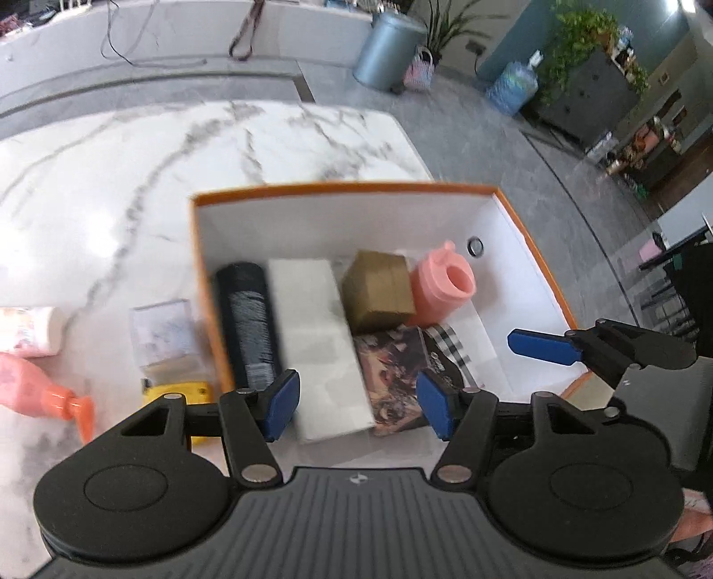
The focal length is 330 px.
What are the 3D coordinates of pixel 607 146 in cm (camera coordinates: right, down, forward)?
(267.6, -162.3, 253.8)

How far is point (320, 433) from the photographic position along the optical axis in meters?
0.231

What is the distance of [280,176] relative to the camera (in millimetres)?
375

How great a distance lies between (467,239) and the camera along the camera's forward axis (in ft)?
1.230

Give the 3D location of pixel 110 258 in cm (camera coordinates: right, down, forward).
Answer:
(-23.8, -3.8, 25.4)

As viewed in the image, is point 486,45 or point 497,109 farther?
point 497,109

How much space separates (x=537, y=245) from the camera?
4.260 feet

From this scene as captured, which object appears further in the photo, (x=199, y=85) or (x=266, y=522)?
(x=199, y=85)

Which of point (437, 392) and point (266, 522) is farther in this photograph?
point (437, 392)

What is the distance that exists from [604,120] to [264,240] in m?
3.529

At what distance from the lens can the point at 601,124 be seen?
2247mm

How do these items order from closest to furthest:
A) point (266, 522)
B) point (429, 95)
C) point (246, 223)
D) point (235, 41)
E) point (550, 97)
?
point (266, 522)
point (246, 223)
point (235, 41)
point (429, 95)
point (550, 97)

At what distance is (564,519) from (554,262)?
1.519m

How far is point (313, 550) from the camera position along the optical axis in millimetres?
41

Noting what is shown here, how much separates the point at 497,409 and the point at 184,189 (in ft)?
1.183

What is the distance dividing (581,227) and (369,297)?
1.939 meters

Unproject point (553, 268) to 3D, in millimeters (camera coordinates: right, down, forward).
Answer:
(853, -127, 1267)

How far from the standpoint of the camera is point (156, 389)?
8.31 inches

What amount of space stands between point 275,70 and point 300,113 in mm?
1129

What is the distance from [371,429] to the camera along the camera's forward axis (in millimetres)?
269

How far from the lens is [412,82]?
4.944 ft

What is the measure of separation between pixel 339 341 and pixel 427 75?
180.1 centimetres

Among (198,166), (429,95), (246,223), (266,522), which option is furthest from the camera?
(429,95)
